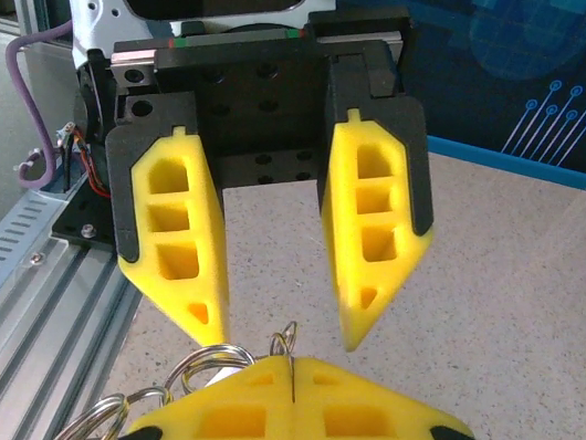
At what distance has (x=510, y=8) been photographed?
626mm

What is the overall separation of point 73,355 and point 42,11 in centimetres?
57.4

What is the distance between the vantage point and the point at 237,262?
0.440 m

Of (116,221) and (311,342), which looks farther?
(311,342)

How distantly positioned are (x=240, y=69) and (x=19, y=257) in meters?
0.355

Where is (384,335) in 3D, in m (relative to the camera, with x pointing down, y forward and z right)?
(0.110, 0.414, 0.087)

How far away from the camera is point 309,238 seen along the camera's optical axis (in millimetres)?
489

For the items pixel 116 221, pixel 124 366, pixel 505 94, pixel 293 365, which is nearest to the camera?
pixel 293 365

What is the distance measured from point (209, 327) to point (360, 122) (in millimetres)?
70

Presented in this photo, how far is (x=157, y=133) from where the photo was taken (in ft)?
0.396

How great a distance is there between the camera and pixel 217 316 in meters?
0.114

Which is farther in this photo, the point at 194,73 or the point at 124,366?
the point at 124,366

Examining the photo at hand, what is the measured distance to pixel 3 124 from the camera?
514 mm

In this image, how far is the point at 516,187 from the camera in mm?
684

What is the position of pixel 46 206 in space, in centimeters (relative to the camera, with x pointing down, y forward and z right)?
(-1.4, 43.5, -25.1)

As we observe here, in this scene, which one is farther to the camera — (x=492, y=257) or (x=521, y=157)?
(x=521, y=157)

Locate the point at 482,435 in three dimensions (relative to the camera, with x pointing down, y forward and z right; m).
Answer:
(0.180, 0.362, 0.159)

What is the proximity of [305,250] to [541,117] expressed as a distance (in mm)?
521

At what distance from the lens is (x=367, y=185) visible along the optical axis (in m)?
0.120

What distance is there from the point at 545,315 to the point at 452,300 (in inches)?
4.44

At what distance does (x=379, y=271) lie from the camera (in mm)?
118

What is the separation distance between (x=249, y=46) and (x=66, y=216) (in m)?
0.361

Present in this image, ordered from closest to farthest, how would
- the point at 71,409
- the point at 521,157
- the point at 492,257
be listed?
the point at 71,409 → the point at 492,257 → the point at 521,157
